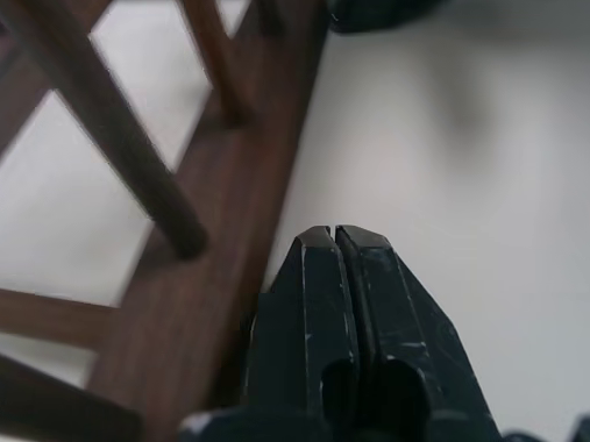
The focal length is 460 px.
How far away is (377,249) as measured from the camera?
7.8cm

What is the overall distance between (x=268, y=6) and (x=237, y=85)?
0.035m

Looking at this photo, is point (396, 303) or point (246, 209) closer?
point (396, 303)

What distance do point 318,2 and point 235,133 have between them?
0.058 meters

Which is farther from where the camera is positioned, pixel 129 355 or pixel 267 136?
pixel 267 136

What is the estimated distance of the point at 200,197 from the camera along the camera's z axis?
0.367 ft

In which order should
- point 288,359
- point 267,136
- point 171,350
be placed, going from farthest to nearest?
point 267,136 > point 171,350 > point 288,359

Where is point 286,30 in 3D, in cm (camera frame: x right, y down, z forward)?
(-0.3, -5.9, 14.0)

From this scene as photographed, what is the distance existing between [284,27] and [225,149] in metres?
0.049

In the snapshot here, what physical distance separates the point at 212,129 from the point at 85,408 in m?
0.073

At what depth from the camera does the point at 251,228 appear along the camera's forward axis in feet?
0.350

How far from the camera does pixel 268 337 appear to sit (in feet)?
0.211

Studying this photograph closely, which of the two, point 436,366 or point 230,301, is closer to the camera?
point 436,366

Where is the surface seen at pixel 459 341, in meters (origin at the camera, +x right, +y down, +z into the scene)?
(0.024, 0.017, 0.067)

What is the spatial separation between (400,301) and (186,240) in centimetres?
5.0

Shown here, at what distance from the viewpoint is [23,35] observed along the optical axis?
0.072 meters

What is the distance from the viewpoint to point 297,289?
7.1cm

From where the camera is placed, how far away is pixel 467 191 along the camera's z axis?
0.416ft

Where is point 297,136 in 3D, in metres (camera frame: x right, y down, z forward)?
(0.001, -0.023, 0.126)

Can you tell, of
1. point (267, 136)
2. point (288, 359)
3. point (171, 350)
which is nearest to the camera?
point (288, 359)

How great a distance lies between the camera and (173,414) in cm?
8.9

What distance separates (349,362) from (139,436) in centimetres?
4.9

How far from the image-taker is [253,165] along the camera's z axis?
4.57 inches
